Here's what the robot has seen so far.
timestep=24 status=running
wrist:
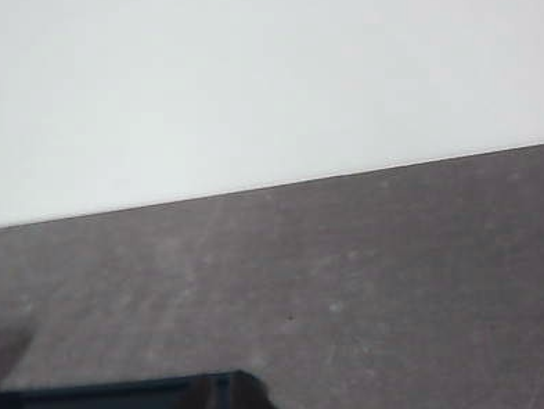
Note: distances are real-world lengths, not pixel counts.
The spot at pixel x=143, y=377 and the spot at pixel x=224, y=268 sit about 16.7 cm from each other.
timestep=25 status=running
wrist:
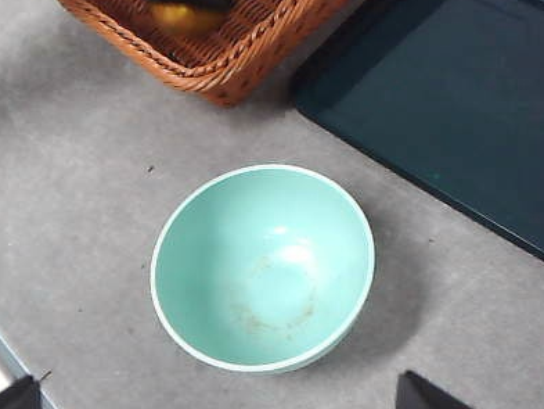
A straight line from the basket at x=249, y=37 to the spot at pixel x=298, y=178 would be 10.3 cm long.
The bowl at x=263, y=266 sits 38.4 cm from the camera.
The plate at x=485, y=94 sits 41.3 cm from the camera.
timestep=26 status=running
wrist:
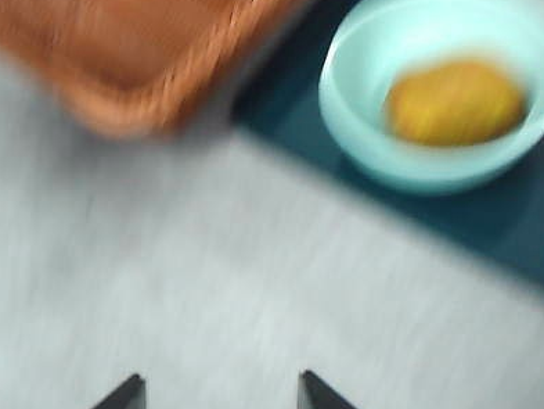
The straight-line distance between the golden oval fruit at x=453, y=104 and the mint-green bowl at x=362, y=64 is 6.2 cm.
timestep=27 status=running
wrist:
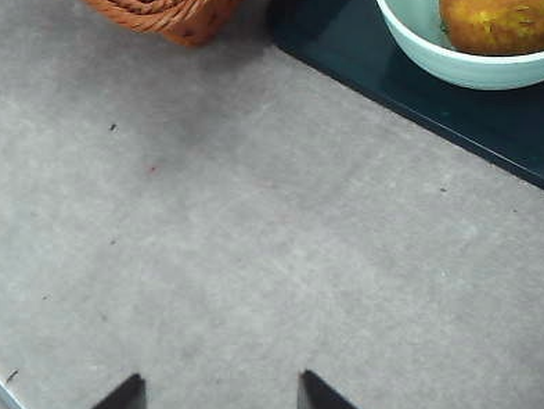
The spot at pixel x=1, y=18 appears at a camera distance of 44.0 cm.
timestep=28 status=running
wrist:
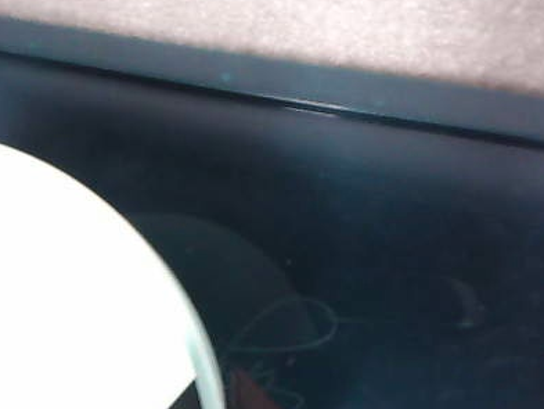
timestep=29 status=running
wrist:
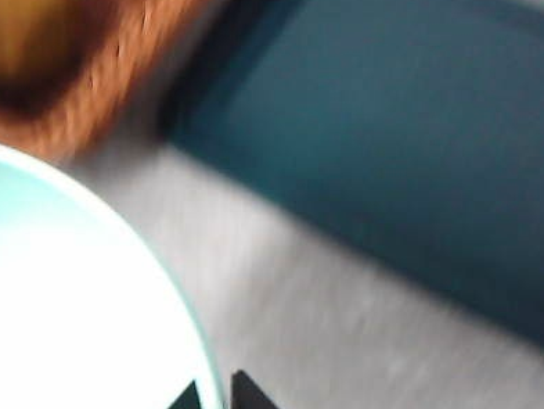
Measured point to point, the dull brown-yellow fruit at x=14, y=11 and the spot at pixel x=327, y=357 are 23.5 cm apart.
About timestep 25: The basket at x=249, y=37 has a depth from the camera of 39.9 cm.
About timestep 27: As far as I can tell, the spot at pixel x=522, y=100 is 33.2 cm from the camera.
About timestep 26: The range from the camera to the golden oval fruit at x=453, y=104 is 33.4 cm.
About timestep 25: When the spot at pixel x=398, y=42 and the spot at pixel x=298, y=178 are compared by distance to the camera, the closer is the spot at pixel x=298, y=178.
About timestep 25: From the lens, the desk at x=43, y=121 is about 48.6 cm away.
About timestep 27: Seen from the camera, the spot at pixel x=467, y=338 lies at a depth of 29.2 cm.
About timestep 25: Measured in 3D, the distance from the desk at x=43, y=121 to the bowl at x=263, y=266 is 22.8 cm.
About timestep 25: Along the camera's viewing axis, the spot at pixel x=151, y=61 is 40.8 cm out.
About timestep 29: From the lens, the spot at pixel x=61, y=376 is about 13.7 cm away.
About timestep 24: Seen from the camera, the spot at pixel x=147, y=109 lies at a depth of 77.6 cm.
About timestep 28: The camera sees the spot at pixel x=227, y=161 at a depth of 16.3 cm.
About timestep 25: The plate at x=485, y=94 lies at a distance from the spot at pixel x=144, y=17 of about 26.9 cm.
